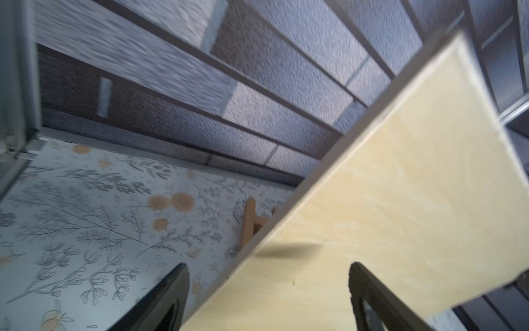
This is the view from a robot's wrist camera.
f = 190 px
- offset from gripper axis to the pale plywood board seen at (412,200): right 2.9 in / up 1.2 in
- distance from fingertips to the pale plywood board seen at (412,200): 3.2 in
